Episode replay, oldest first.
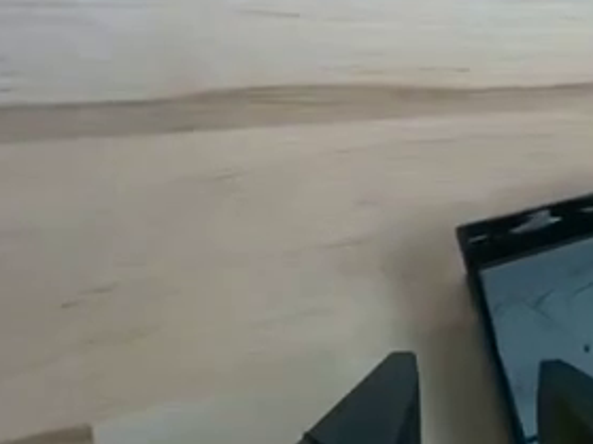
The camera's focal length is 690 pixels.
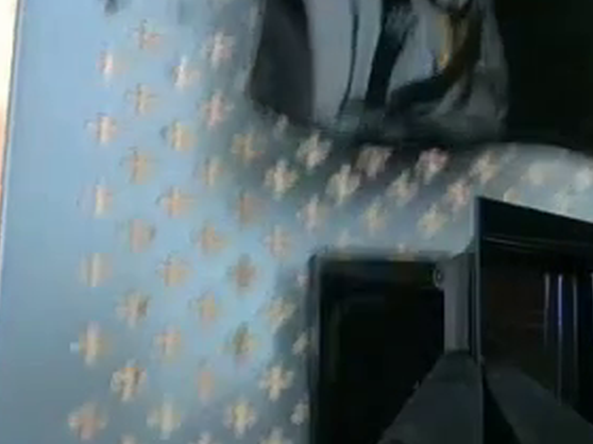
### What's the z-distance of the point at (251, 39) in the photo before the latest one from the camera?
13.0 cm

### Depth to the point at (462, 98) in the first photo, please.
13.9 cm

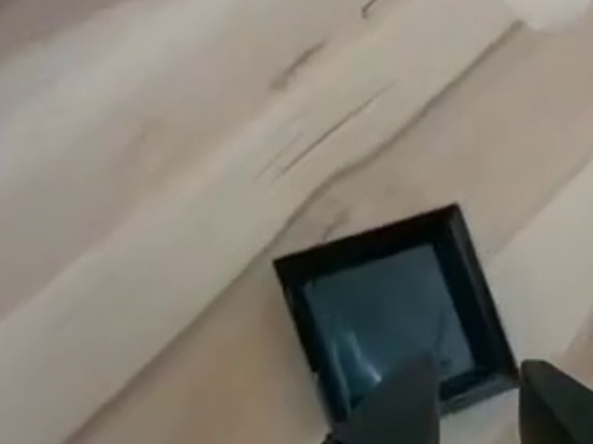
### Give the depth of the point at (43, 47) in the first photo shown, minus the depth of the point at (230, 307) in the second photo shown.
-4.2 cm

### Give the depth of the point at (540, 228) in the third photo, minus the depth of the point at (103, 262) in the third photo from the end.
11.6 cm

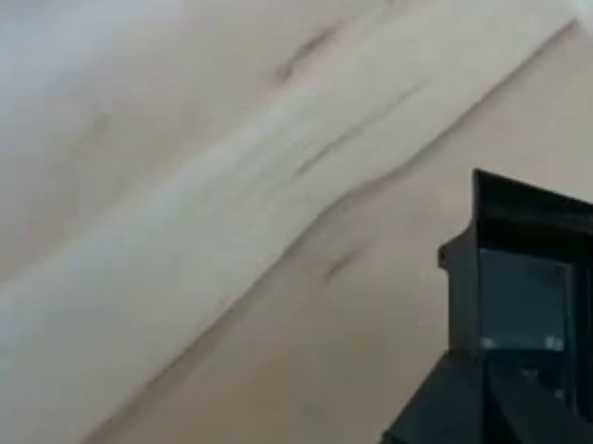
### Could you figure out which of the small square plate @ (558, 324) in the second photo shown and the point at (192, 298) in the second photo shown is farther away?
The point at (192, 298) in the second photo shown

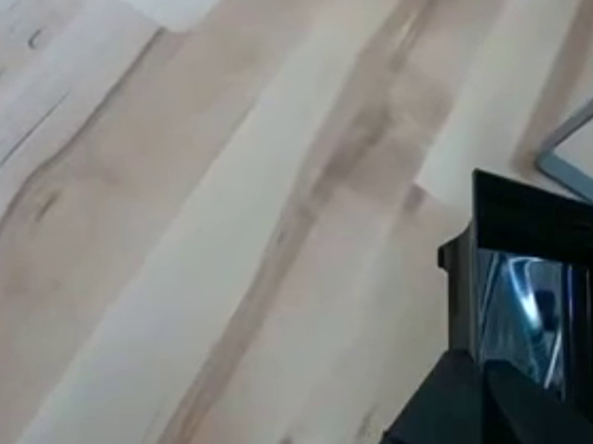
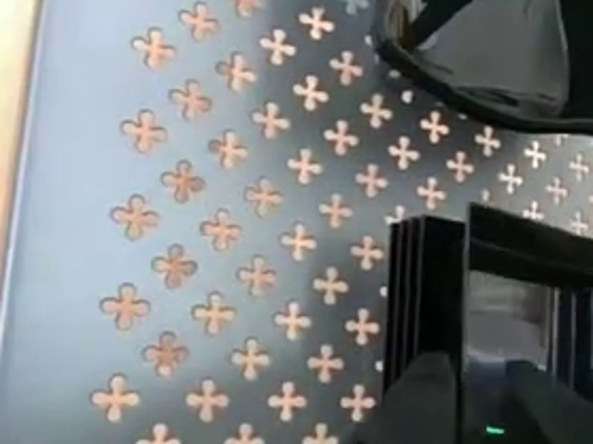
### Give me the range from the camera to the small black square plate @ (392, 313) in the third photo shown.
22.1 cm

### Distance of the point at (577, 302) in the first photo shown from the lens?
13.5 cm

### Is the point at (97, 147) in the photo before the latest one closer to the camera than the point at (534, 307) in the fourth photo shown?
No

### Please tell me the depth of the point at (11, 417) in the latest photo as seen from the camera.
11.8 cm

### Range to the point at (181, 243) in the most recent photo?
13.3 cm

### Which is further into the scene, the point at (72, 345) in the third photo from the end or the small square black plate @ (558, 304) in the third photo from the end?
The point at (72, 345) in the third photo from the end

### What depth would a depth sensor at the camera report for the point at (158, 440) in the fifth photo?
28.6 cm

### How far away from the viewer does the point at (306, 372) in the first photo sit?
12.2 cm

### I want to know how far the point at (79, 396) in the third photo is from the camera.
21.1 cm

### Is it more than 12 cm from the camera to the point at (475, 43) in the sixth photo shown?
Yes

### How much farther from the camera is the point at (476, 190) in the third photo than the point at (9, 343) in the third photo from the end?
7.6 cm

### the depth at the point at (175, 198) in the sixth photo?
13.4 cm

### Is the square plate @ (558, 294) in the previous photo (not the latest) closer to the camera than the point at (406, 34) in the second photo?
Yes

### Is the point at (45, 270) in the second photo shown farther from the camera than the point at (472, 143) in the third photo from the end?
No

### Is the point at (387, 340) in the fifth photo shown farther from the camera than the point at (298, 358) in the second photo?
Yes

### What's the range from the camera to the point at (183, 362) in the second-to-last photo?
30.0 cm

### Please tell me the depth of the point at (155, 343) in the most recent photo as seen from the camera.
12.9 cm

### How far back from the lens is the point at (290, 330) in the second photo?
16.5 cm

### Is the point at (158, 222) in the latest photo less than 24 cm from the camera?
Yes

